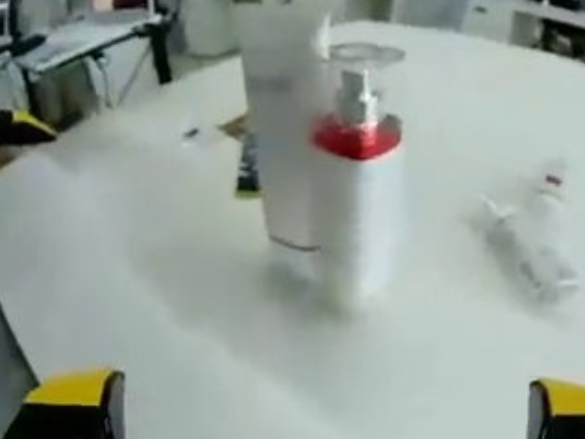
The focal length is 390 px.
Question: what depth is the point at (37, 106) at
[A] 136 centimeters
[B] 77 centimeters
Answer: [A] 136 centimeters

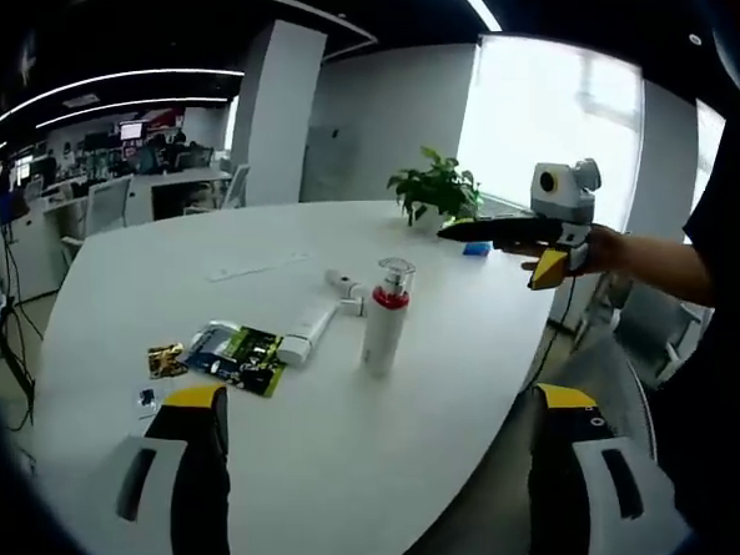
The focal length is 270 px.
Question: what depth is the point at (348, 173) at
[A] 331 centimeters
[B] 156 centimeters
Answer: [A] 331 centimeters

